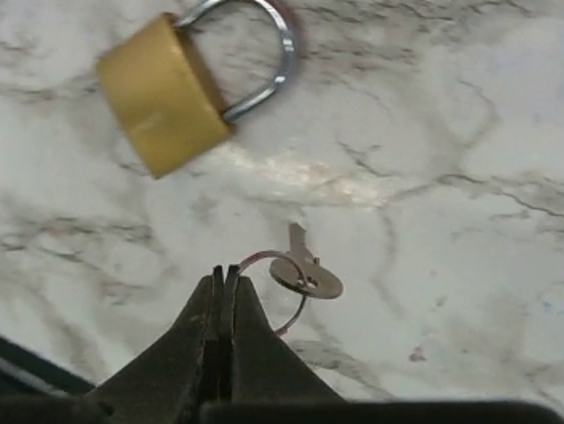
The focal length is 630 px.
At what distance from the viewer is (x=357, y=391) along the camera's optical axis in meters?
0.325

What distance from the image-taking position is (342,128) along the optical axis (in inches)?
11.43

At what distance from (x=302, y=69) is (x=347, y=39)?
0.98 inches

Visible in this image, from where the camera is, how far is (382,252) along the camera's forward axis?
11.79 inches

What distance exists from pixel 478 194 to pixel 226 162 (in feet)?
0.399

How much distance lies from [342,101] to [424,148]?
0.138 feet

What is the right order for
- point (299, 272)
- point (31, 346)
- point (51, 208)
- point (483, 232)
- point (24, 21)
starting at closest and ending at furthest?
point (483, 232)
point (299, 272)
point (24, 21)
point (51, 208)
point (31, 346)

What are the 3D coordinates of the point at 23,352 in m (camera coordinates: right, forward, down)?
(-0.173, 0.411, 0.094)

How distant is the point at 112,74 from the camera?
0.307 meters

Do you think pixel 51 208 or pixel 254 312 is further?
pixel 51 208

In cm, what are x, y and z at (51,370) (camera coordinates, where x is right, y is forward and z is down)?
(-15.1, 40.4, 10.3)

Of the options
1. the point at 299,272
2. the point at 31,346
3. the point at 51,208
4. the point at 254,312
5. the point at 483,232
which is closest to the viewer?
the point at 254,312

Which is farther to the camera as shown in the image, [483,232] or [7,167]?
[7,167]

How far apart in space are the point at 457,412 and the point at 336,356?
0.296 metres

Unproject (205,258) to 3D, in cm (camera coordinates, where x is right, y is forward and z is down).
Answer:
(-4.1, 33.6, 2.5)

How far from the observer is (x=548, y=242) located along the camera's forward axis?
10.69 inches

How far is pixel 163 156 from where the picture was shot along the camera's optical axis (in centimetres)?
30.9

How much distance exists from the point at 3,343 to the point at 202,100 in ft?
0.788

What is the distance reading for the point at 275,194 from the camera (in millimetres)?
311

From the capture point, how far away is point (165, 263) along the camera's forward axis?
34.6cm

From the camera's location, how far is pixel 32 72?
344mm

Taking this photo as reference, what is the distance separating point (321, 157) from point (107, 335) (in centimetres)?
17.8

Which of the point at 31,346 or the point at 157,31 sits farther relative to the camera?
the point at 31,346
